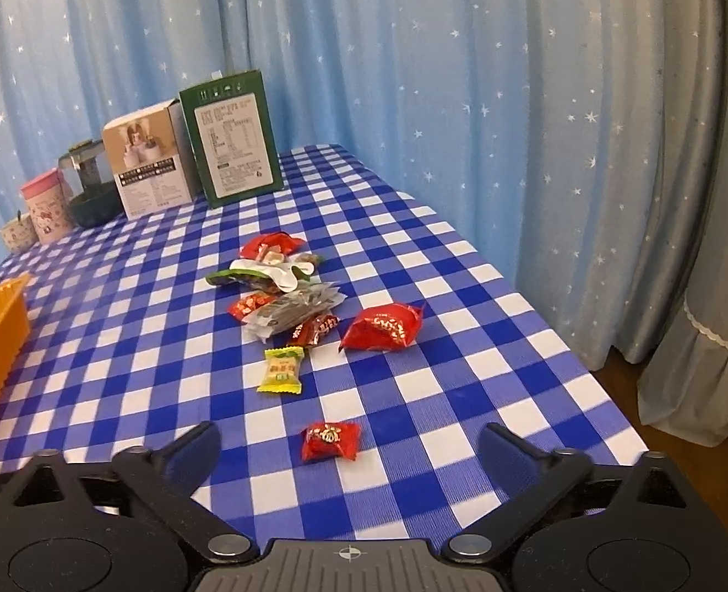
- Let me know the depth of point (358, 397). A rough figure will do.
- 282 mm
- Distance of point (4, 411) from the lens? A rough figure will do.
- 291 mm
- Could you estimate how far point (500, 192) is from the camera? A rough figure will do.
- 1012 mm
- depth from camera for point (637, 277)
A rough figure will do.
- 1055 mm
